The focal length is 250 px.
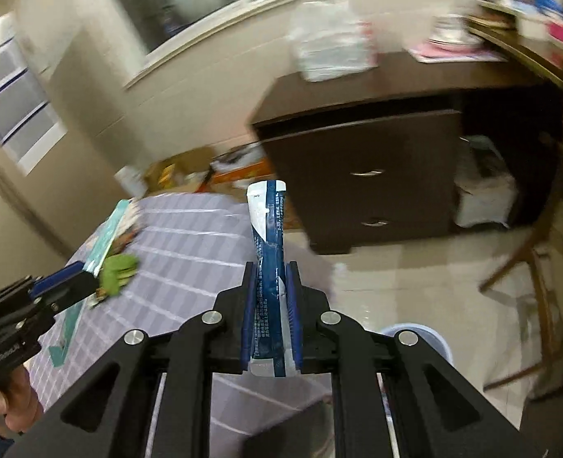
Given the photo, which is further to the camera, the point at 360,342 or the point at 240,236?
the point at 240,236

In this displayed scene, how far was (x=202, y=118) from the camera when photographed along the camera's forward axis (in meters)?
1.162

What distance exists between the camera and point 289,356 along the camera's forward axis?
10.9 cm

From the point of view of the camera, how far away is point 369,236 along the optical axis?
949 mm

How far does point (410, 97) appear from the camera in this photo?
493 mm

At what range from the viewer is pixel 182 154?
1382 millimetres

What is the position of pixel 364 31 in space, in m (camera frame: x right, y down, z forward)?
(0.254, -0.569, 0.549)

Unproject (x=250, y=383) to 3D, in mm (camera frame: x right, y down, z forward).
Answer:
(-25, 131, 185)

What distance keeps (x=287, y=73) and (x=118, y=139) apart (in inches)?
49.10

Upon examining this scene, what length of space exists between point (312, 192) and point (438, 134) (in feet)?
1.440

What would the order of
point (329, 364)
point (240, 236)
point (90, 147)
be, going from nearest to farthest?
point (329, 364) < point (240, 236) < point (90, 147)

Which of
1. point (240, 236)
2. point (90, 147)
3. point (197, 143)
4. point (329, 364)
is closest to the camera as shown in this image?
point (329, 364)

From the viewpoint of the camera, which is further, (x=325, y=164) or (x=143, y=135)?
(x=143, y=135)

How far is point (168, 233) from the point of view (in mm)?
356

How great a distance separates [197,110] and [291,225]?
2.449 feet

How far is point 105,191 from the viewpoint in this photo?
102.9cm

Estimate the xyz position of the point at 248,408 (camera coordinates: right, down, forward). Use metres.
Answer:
(-0.025, 0.150, 0.172)

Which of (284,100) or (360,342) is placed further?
(284,100)

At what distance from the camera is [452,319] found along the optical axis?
2.275 ft

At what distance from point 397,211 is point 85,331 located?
897mm

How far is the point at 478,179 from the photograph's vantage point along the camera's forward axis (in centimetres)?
68.7

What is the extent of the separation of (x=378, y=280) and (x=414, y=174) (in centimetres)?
43.8

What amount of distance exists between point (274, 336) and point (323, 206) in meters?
0.784
